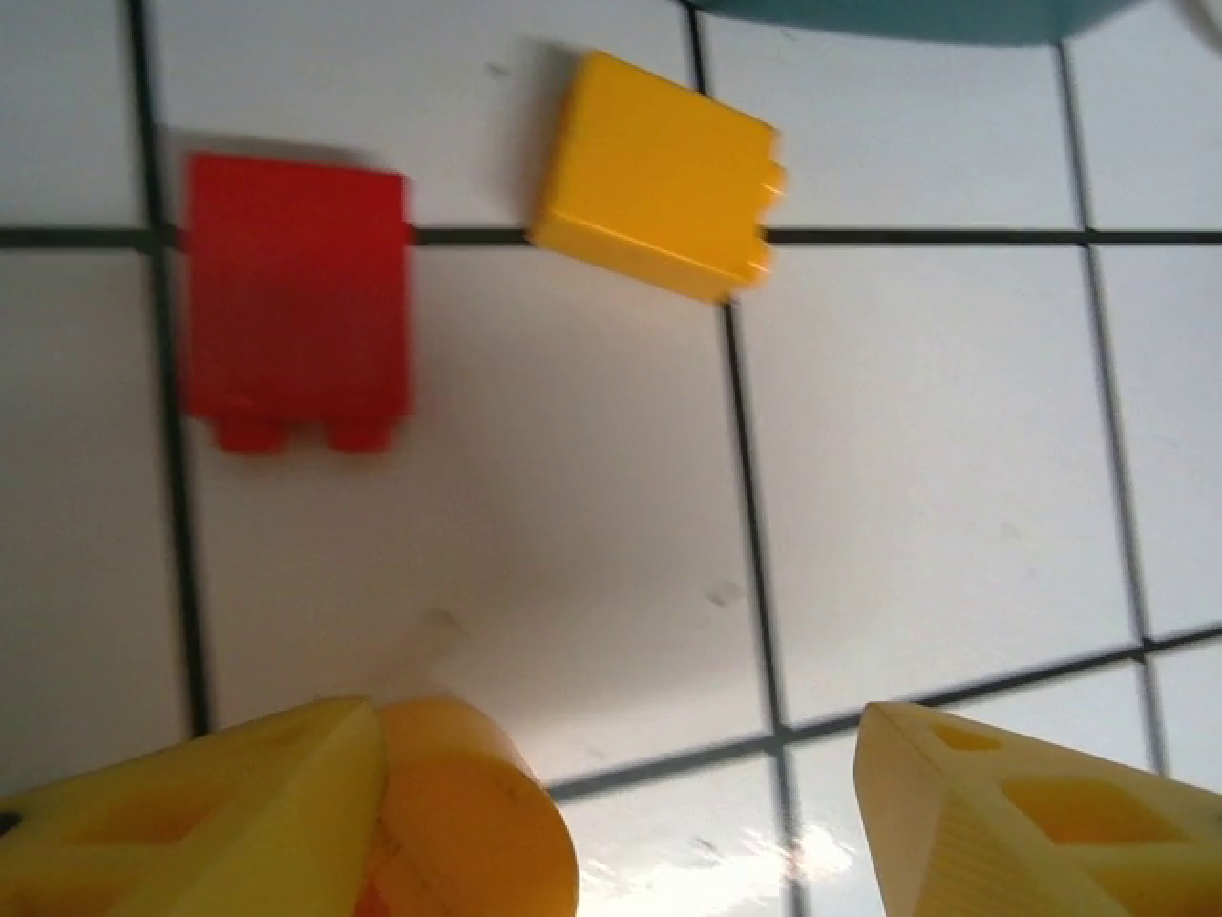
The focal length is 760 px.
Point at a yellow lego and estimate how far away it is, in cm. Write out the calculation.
Position in the image: (653, 176)
Endpoints: (555, 143), (758, 211)
Apparent size = sqrt((758 - 555)**2 + (211 - 143)**2) = 214 px
Actual size ~ 3.8 cm
Distance = focal length * actual size / apparent size = 760 * 3.8 / 214 = 13.5 cm
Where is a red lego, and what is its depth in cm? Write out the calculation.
Position in the image: (296, 308)
Endpoints: (186, 302), (409, 302)
Apparent size = 409 - 186 = 223 px
Actual size ~ 3.1 cm
Distance = focal length * actual size / apparent size = 760 * 3.1 / 223 = 10.6 cm
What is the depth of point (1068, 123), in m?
0.182
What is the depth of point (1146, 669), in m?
0.178
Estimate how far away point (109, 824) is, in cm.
6.6
